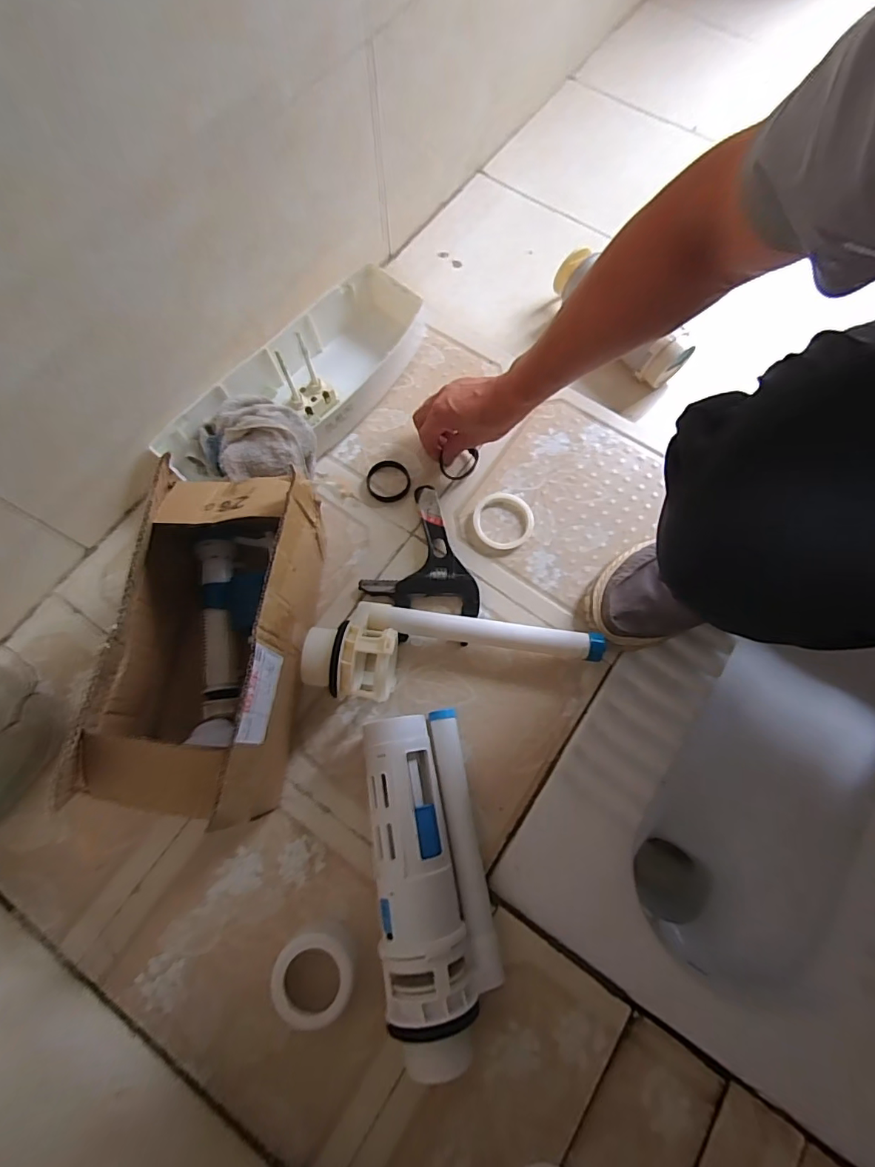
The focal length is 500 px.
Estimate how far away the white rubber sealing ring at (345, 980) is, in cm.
45.7
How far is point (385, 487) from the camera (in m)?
0.632
